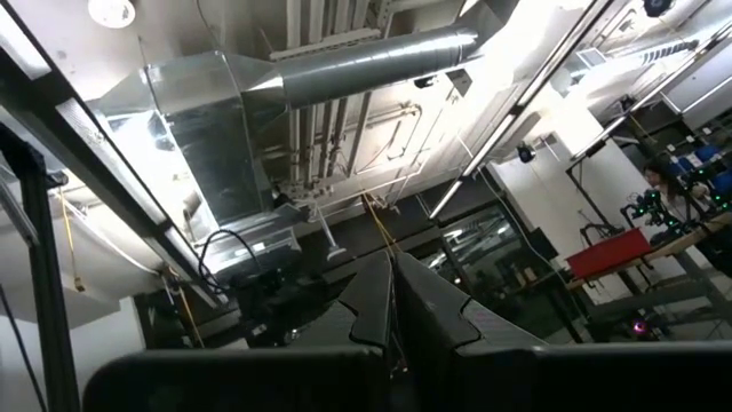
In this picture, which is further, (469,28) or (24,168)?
(469,28)

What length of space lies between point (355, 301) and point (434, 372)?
0.020m

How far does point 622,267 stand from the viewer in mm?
3451

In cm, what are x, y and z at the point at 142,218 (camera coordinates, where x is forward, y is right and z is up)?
(203.9, -123.0, -7.8)

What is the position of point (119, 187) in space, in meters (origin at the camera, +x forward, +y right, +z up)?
(1.699, -1.132, 0.078)

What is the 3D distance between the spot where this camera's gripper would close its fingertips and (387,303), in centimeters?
3.7

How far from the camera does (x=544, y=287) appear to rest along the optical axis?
16.185 ft

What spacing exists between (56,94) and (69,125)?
12.1cm

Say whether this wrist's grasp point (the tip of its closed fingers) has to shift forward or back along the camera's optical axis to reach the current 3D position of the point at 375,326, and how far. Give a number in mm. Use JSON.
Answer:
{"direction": "back", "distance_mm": 46}

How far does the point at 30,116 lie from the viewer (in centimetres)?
129.8

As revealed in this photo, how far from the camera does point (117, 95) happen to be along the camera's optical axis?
2.119 metres

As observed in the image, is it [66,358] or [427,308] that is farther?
[66,358]

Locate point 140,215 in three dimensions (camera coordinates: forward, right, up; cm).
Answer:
(198.7, -121.1, -6.3)

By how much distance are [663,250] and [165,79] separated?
409.9 centimetres

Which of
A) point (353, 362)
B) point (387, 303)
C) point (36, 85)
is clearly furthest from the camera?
point (36, 85)

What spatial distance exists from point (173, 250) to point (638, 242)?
4.052m

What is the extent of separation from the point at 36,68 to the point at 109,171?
1.490ft

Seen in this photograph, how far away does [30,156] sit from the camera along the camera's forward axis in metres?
0.835

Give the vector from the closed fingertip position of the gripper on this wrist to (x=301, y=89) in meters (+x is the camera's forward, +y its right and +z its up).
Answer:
(2.402, -0.440, 0.791)

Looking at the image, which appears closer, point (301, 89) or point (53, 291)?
point (53, 291)

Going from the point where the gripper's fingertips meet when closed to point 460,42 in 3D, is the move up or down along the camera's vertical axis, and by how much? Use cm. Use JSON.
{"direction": "up", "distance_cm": 123.4}

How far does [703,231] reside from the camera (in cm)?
315.8

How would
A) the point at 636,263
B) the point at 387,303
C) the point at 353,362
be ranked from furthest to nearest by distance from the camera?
1. the point at 636,263
2. the point at 387,303
3. the point at 353,362

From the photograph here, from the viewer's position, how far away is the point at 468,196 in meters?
5.787

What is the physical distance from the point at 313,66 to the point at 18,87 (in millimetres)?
1593

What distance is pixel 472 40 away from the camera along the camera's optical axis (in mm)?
2809

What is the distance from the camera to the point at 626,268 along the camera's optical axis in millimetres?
3443
